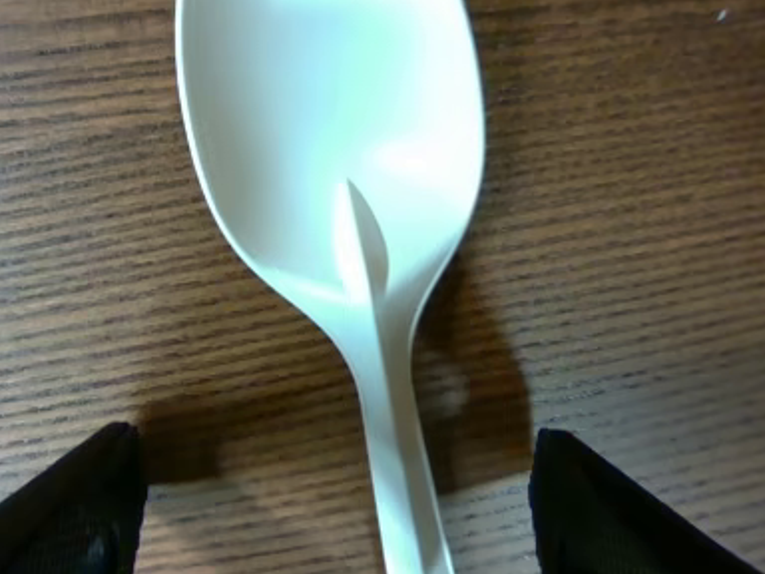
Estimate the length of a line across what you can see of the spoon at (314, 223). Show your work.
Real span ≈ 3.4 cm
Endpoints: (218, 223), (467, 223)
Apparent span = 467 − 218 = 249 px
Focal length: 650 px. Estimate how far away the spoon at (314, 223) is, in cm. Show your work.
Depth = focal length × real span ÷ apparent span = 650 × 3.4 ÷ 249 = 8.9 cm
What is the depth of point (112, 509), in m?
0.082
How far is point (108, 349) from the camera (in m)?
0.096
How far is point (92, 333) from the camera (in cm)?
9.6
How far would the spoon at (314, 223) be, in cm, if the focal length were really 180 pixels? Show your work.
Depth = focal length × real span ÷ apparent span = 180 × 3.4 ÷ 249 = 2.5 cm
